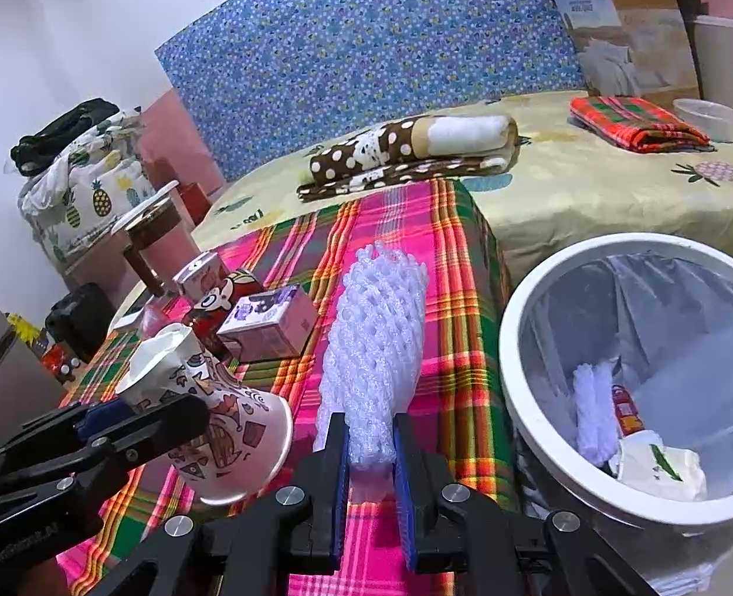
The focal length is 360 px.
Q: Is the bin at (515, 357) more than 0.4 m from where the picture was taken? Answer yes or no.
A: No.
